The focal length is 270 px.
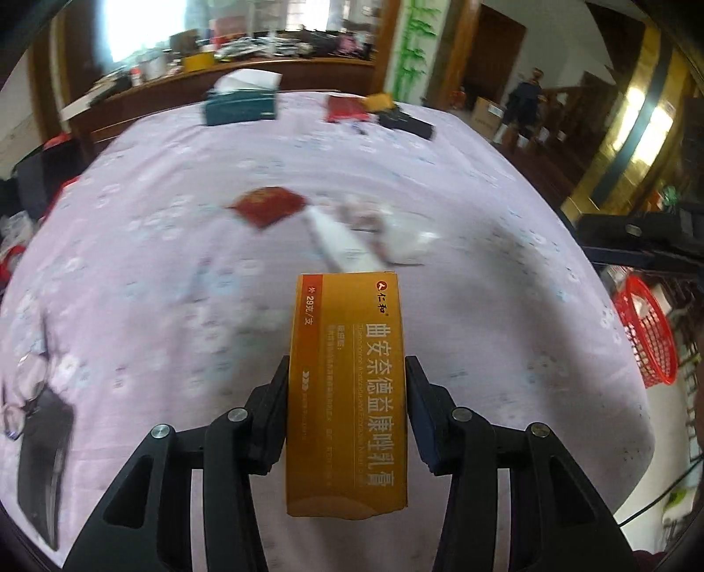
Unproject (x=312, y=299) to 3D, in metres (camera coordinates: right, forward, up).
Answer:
(-0.016, 0.117, -0.003)

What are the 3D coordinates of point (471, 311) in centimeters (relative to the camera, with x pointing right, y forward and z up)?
(10.9, 22.7, -1.7)

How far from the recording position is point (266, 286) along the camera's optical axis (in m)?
0.217

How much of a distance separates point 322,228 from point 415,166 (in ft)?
0.727

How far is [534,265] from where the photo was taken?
0.276 metres

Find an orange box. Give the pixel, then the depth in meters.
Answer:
(348, 396), 0.096 meters

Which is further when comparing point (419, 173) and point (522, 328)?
point (419, 173)

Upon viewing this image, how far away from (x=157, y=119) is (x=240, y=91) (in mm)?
285

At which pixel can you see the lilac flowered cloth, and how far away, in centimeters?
(154,286), 20.0 centimeters

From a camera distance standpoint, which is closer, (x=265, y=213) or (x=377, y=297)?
(x=377, y=297)

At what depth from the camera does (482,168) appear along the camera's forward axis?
41.0cm

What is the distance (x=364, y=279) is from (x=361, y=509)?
0.313ft

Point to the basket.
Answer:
[651, 339]

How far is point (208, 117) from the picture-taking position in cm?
38.3

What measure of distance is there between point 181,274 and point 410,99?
1076mm

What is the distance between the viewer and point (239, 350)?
18.3 centimetres

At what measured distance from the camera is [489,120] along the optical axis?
8.519 feet

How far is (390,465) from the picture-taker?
3.20 inches

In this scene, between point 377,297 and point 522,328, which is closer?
point 377,297

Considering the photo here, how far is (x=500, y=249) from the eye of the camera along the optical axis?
28.3cm
